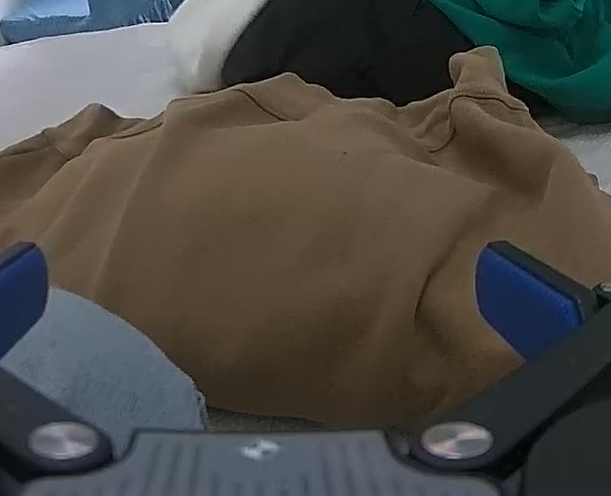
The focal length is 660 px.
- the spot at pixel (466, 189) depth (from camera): 0.359 metres
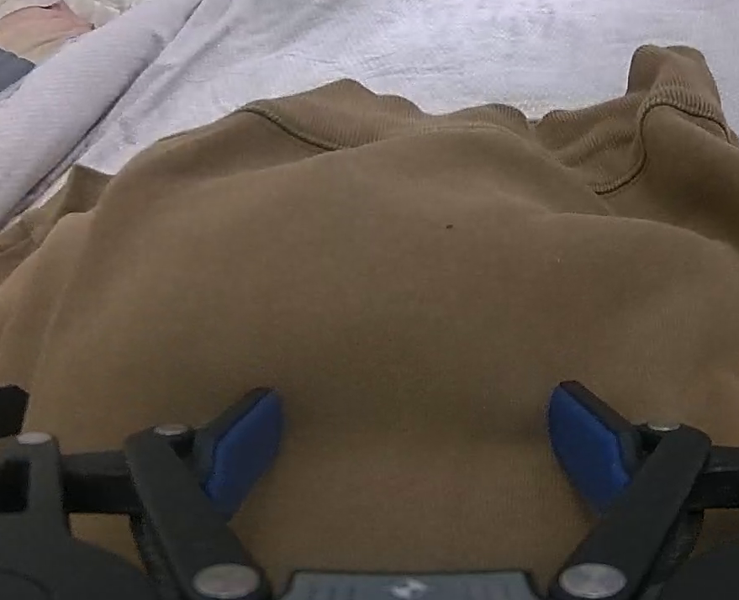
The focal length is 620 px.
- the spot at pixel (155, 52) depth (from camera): 0.631 metres
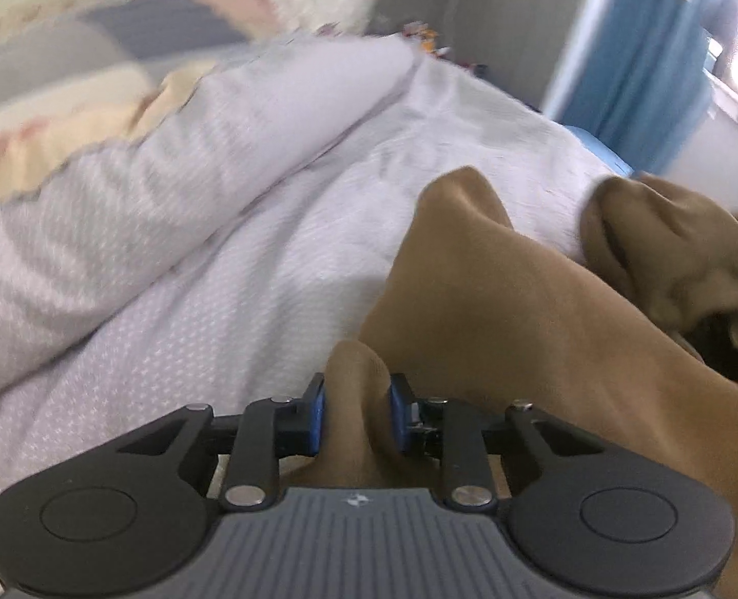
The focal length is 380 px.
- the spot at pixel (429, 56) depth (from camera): 0.494 metres
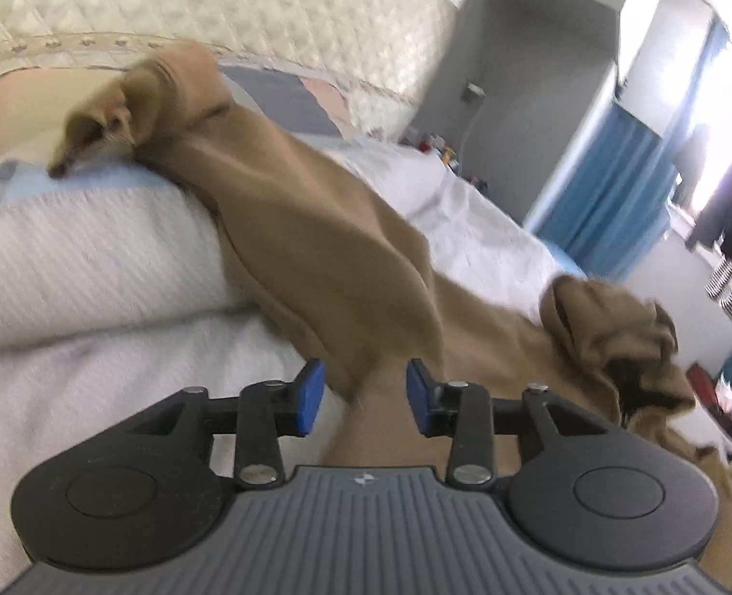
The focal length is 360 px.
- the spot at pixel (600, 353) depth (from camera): 0.379 metres
